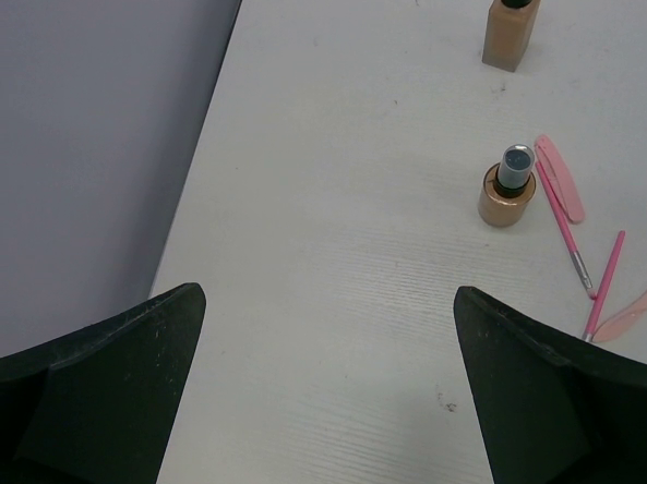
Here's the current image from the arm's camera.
Does the straight-line distance between the gripper's fingertips and the round tan bottle seen at <507, 192> exceed 24 cm?
[A] No
[B] Yes
Answer:
A
To move the round tan bottle seen at <507, 192> onto the spot where the square tan bottle seen at <511, 36> is, which way and how far in camera left/right, up/down and forward/back?
[A] 2.2 cm to the left; 13.1 cm up; 4.8 cm forward
[B] 2.2 cm to the left; 13.1 cm down; 4.8 cm forward
[C] 2.2 cm to the right; 13.1 cm up; 4.8 cm forward
[D] 2.2 cm to the right; 13.1 cm down; 4.8 cm forward
Answer:
C
